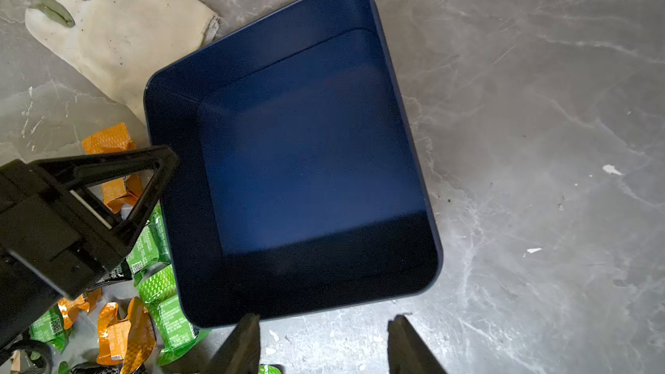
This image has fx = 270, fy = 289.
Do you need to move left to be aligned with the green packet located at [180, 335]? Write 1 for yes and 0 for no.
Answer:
1
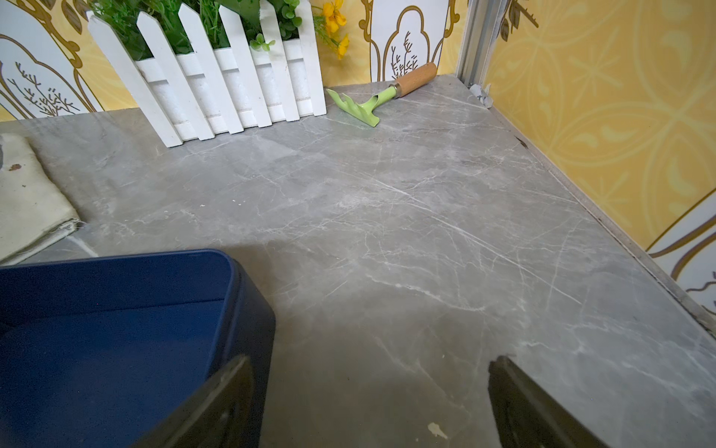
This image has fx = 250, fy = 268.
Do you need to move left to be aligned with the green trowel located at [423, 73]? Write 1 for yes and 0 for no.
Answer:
0
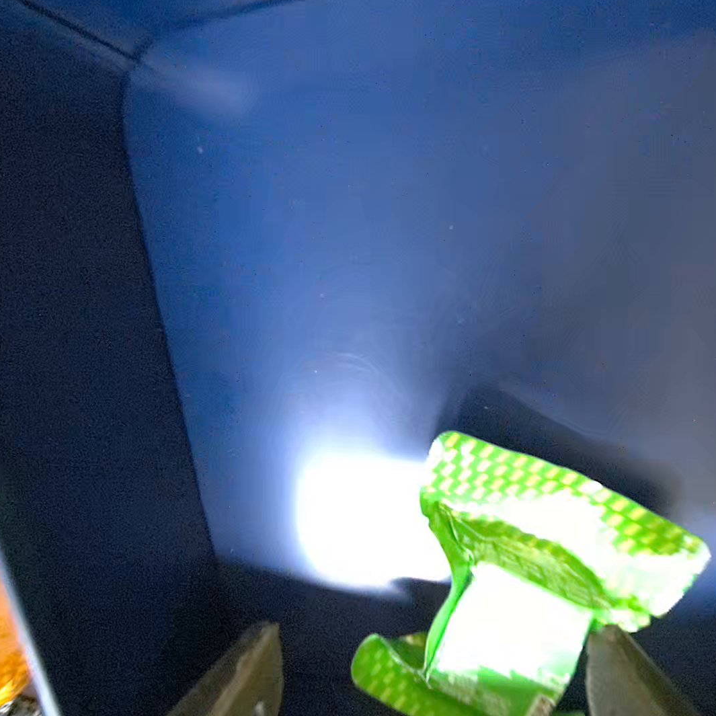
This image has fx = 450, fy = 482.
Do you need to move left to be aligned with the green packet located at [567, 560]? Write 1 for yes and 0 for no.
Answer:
0
